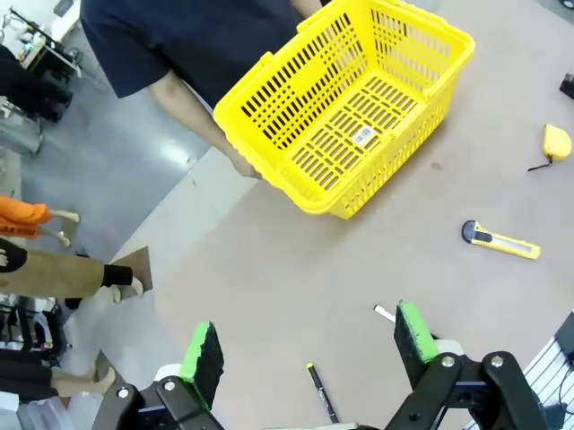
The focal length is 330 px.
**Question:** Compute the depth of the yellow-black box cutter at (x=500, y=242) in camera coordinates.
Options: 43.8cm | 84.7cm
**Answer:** 43.8cm

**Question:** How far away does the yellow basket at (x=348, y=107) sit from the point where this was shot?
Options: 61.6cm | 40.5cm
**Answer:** 61.6cm

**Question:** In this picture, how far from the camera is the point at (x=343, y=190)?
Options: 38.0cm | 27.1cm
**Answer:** 38.0cm

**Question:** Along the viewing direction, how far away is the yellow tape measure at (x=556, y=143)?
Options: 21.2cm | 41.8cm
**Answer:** 41.8cm

